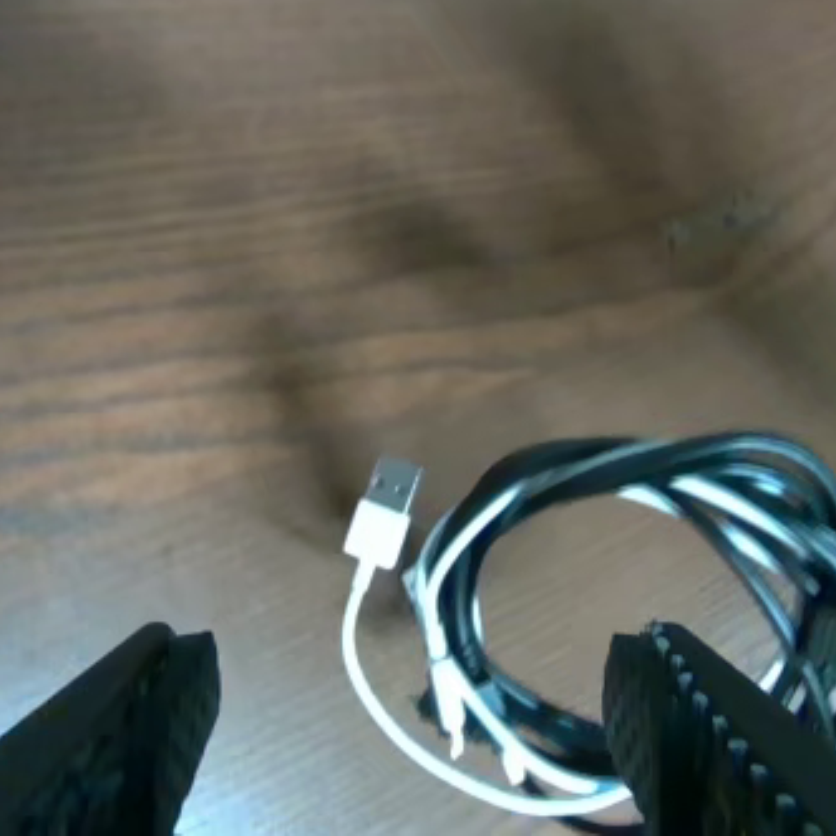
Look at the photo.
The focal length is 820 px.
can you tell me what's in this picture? a looped bundle of black and white cables lies on a brown wood-grain surface, with two dark gripper fingers at the bottom of the view.
How far must the fingertips go to be at the spot at (389,514)? Answer in centimetres. No need to be exact. 15
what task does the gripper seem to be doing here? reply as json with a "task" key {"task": "reaching toward a coiled bundle of cables, maybe to pick it up"}
If the end effector travels 9 centimeters straight along where it's pointed, does it stop short of the coil at (638,570)? Yes.
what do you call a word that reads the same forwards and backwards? it's called a palindrome.
Test item: indicate whether the coil at (638,570) is located left or right of the gripper. right
